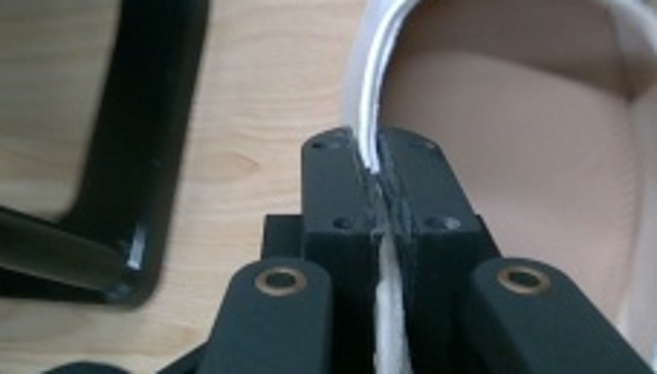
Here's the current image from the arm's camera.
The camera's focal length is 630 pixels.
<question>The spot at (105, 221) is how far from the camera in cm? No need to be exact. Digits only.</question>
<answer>22</answer>
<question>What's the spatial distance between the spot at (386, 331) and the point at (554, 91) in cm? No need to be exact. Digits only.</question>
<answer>11</answer>
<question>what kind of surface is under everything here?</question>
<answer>Light wood-grain surface</answer>
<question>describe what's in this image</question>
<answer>A black two-jaw gripper is pinching the white rim of what looks like a shoe with a beige insole, with a black frame-like object off to the left.</answer>
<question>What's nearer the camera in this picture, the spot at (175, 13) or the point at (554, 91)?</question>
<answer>point at (554, 91)</answer>
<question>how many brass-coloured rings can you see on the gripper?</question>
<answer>There are two brass-coloured rings.</answer>
